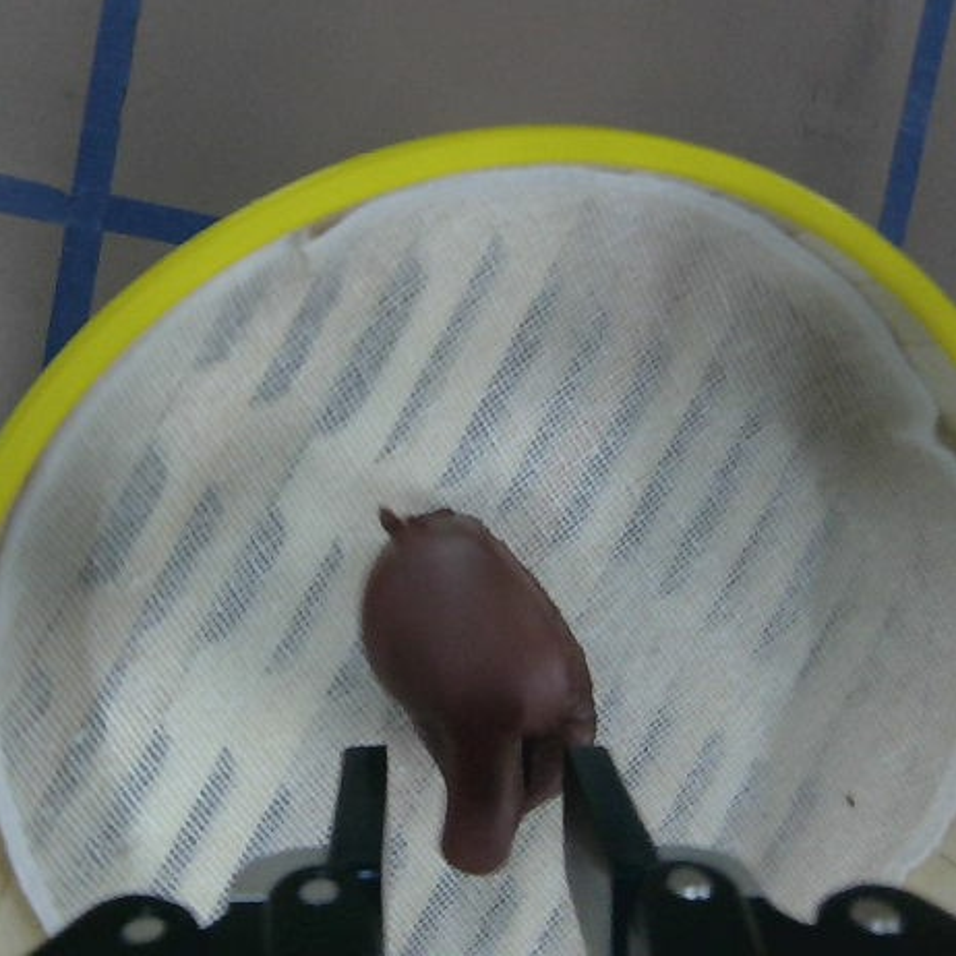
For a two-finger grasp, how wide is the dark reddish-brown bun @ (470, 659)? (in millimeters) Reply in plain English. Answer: About 36 millimeters across.
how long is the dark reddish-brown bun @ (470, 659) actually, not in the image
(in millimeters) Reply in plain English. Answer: It measures roughly 60 millimeters.
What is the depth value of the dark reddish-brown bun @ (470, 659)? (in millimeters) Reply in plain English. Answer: It's about 169 millimeters away.
